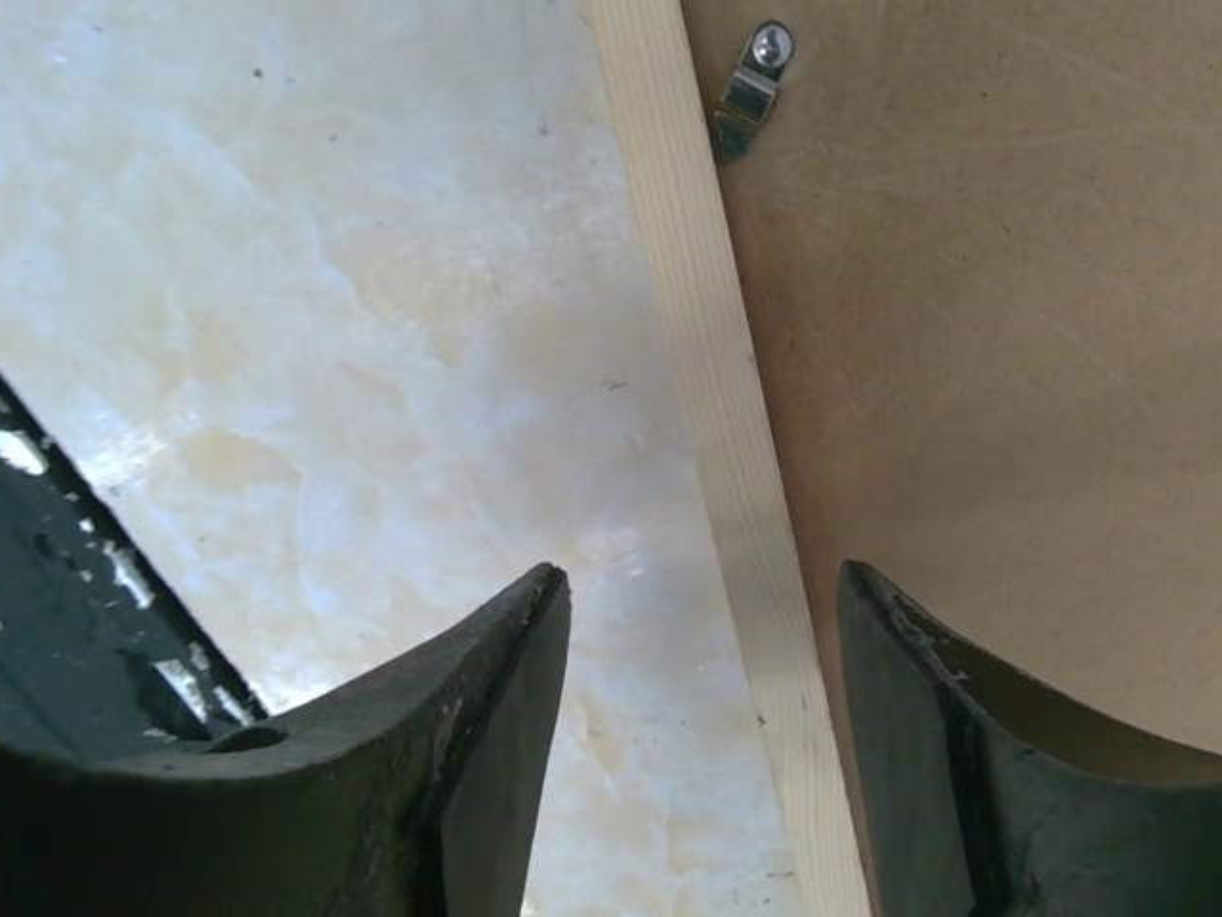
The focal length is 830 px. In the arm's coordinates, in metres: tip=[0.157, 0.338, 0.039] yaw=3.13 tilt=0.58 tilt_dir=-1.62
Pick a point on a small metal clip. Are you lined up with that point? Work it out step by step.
Small metal clip: pixel (766, 56)
Where the gripper would land: (701, 528)
Gap right in the picture: about 0.011 m
Gap up in the picture: about 0.089 m
Picture right, in the arm's axes = (cos(yaw), sin(yaw)) = (cos(3.13), sin(3.13)) = (-1.000, 0.012)
Picture up, in the arm's axes = (-sin(yaw), cos(yaw)) = (-0.012, -1.000)
Move = gap right * picture right + gap up * picture up = 0.011 * (-1.000, 0.012) + 0.089 * (-0.012, -1.000) = (-0.012, -0.089) m
New position = tip + move = (0.157, 0.338) + (-0.012, -0.089) = (0.145, 0.249) m
Length of the move = sqrt((-0.012)^2 + (-0.089)^2) = 0.090 m
Lined up (within 0.02 m)? 0.090 >= 0.02, so no
